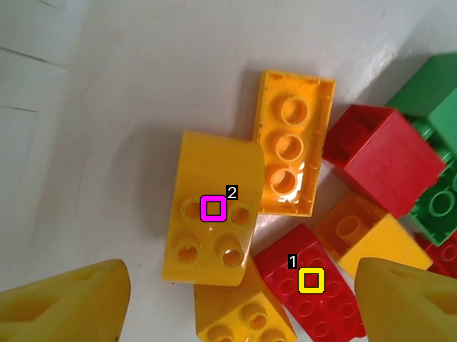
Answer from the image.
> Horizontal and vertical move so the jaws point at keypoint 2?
Translate 1.0 centimetres to the left and 0.9 centimetres up.
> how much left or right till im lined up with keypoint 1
About 3.4 centimetres to the right.
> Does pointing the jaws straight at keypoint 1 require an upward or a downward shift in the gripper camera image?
Needs to go down.
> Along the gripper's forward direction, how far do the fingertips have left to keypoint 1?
Roughly 3.8 centimetres.
